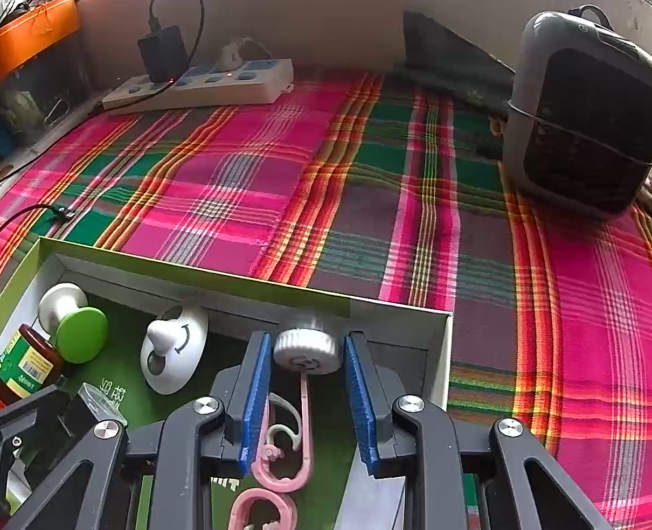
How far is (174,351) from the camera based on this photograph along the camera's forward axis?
122mm

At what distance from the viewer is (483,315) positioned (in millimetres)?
153

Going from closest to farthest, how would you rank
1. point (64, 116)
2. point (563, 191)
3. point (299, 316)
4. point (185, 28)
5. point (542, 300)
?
point (299, 316), point (542, 300), point (563, 191), point (185, 28), point (64, 116)

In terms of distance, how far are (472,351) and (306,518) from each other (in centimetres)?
10.3

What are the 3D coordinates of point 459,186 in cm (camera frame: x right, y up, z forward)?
(9.3, 5.4, 21.3)

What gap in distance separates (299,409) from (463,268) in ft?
0.369

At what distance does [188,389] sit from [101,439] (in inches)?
3.09

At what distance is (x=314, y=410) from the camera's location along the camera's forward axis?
0.421 feet

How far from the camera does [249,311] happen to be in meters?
0.141

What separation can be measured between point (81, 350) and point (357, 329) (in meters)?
0.139

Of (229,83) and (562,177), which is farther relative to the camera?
(229,83)

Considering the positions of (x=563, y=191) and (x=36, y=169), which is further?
(x=36, y=169)

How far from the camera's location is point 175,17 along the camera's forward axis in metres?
0.327

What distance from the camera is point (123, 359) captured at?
0.470 ft

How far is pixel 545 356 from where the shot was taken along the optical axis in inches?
5.33

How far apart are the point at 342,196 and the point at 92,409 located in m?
0.183

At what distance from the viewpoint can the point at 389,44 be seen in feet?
1.026

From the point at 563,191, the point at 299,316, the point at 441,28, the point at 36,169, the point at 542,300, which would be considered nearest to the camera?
the point at 299,316

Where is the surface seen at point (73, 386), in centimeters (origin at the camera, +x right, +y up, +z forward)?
(-13.5, -6.7, 13.2)

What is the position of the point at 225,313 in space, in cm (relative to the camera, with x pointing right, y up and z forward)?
(-4.6, -2.3, 14.7)

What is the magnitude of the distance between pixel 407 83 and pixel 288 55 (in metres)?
0.153

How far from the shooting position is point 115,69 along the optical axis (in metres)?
0.407

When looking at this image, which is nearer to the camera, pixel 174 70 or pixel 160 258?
pixel 160 258
